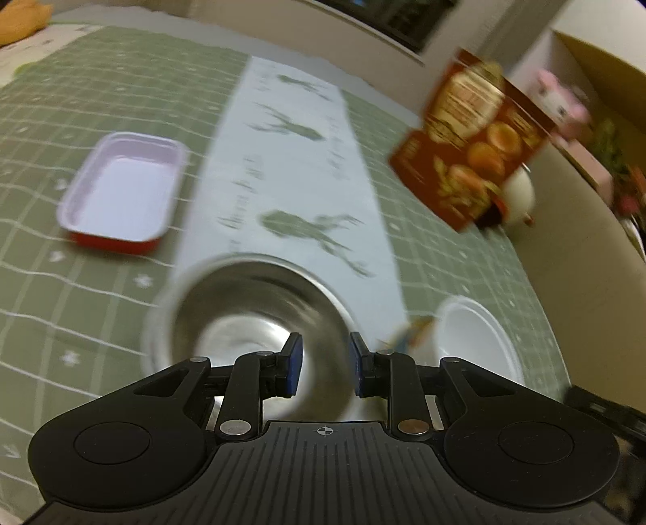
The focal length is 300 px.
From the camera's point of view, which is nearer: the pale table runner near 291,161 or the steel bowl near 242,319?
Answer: The steel bowl.
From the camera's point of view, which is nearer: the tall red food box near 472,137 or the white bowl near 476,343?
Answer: The white bowl.
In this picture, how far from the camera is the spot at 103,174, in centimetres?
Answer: Approximately 28.3 centimetres.
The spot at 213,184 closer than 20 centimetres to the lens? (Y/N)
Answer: N.
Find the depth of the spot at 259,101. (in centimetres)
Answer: Approximately 56.4 centimetres.
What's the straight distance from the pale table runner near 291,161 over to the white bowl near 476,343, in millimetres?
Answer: Approximately 385 millimetres.
